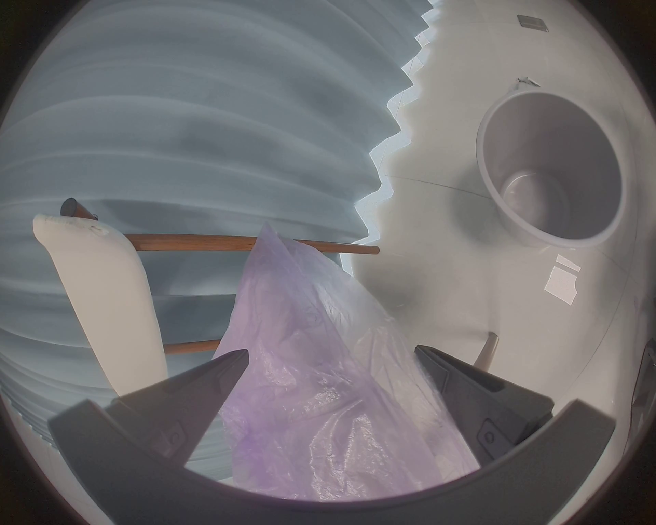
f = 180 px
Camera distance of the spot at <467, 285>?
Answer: Estimated at 36.1 cm.
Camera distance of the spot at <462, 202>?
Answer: Estimated at 37.4 cm.
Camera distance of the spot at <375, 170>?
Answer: Estimated at 54.5 cm.
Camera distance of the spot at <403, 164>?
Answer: Estimated at 51.6 cm.
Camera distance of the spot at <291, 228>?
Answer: Estimated at 41.0 cm.
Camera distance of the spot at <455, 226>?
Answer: Estimated at 39.0 cm.
